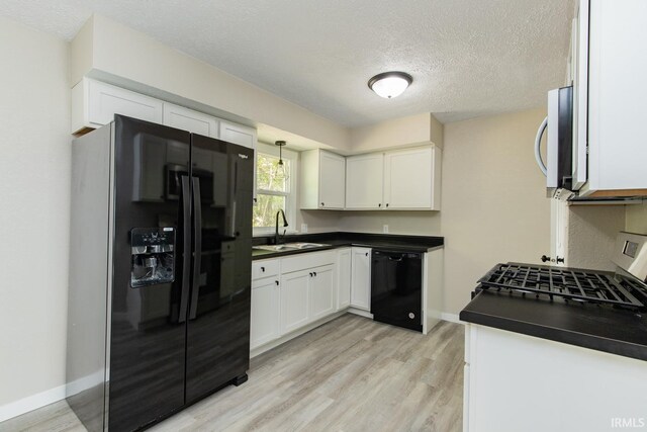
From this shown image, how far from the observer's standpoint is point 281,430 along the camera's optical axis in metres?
1.76

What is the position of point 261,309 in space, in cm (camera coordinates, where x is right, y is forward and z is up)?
(-55, 261, -82)

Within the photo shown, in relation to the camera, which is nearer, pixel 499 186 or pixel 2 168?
pixel 2 168

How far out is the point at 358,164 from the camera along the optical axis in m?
4.11

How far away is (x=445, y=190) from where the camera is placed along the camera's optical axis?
3.70 metres

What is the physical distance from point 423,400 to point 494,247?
2032 mm

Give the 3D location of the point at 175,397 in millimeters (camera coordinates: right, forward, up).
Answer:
(-916, 1828, -1119)

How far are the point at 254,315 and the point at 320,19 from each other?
225 centimetres

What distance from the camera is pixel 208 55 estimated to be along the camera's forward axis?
220 centimetres

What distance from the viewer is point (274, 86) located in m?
2.69

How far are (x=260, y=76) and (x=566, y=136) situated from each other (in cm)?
223

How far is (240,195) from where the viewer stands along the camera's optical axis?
2.19 m

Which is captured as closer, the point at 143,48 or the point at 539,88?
the point at 143,48

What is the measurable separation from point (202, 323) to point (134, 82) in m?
1.64

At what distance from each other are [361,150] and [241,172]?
2.10 m

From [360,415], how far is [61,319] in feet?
6.98

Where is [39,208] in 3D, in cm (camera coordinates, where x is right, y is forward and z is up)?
(-186, 193, 5)

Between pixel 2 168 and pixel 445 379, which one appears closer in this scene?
pixel 2 168

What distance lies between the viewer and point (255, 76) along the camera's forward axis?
2508 millimetres

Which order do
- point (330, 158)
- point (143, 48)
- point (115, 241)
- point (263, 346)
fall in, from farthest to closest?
1. point (330, 158)
2. point (263, 346)
3. point (143, 48)
4. point (115, 241)

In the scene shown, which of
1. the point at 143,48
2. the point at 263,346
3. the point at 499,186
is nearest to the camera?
the point at 143,48

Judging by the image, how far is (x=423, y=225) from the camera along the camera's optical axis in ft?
12.7

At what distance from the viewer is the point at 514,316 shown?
3.25ft
